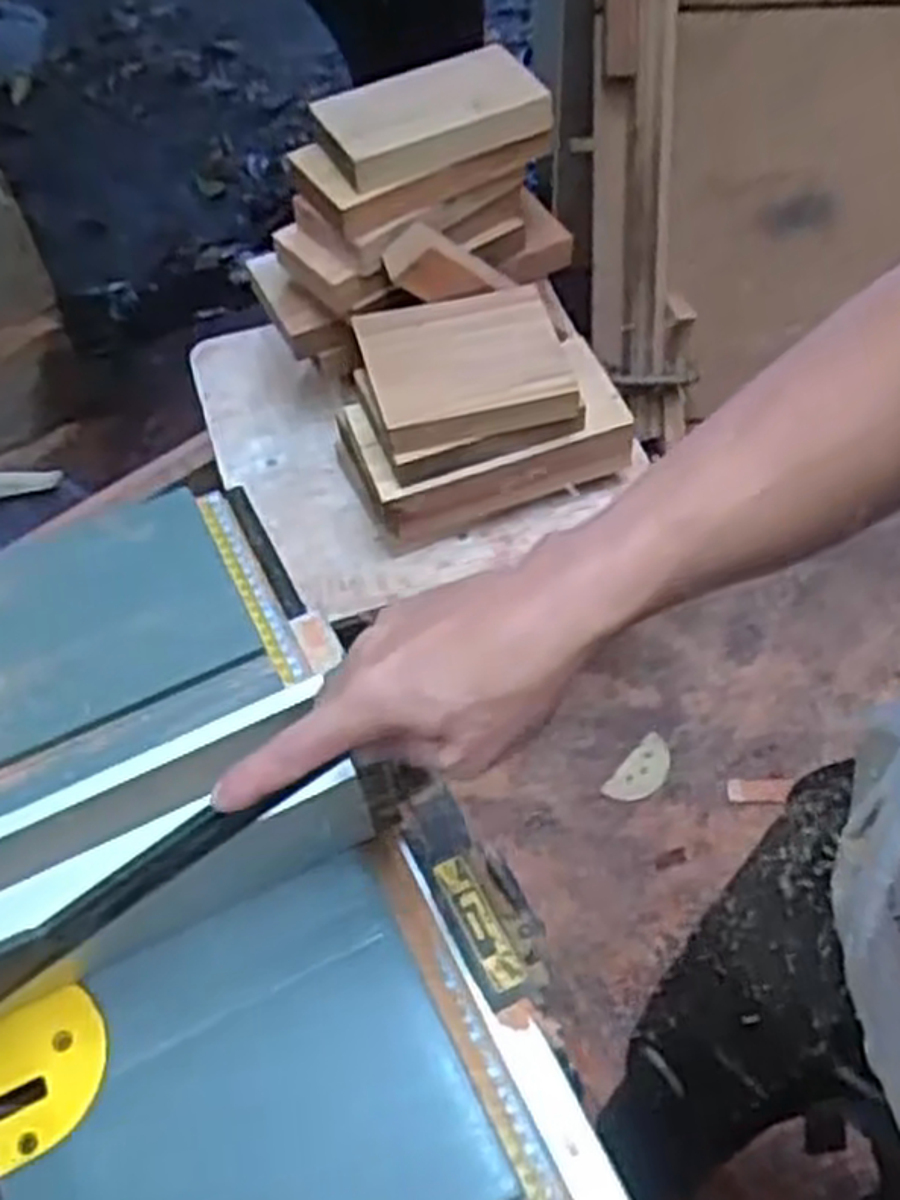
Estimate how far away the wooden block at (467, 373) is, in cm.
122.9
